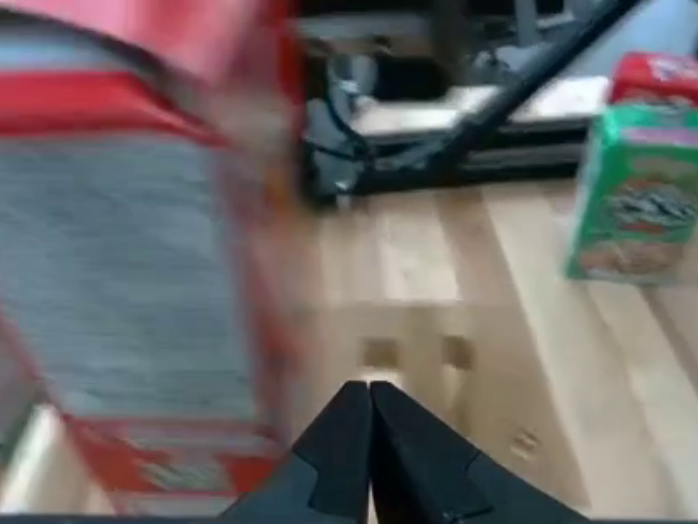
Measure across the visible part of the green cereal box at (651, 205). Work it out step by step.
Physical size ≈ 12.5 cm
Edge pixels: (640, 282), (665, 109)
Size in pixels = √((665 - 640)² + (282 - 109)²) = 175 px
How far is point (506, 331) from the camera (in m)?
0.40
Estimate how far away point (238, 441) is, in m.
0.12
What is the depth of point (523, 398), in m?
0.36
